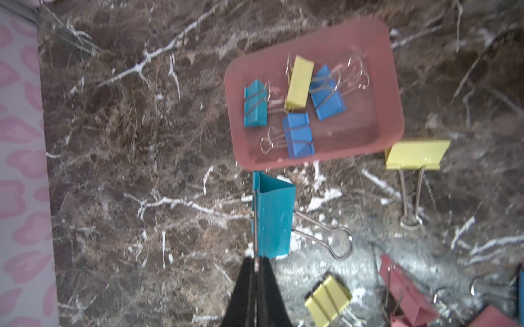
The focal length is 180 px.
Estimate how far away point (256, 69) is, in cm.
25.9
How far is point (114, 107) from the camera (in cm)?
33.1
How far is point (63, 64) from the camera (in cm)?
36.8
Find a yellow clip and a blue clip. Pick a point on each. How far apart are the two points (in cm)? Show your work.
Yellow clip: at (303, 67), depth ≈ 21.7 cm
Blue clip: at (328, 101), depth ≈ 22.1 cm
Difference across the image ≈ 4.8 cm
Depth difference = 22.1 − 21.7 = 0.4 cm
Distance = √(difference across the image² + depth difference²) = √(4.8² + 0.4²) = 4.8 cm
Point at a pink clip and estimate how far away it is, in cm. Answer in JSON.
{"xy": [421, 314], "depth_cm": 16.6}
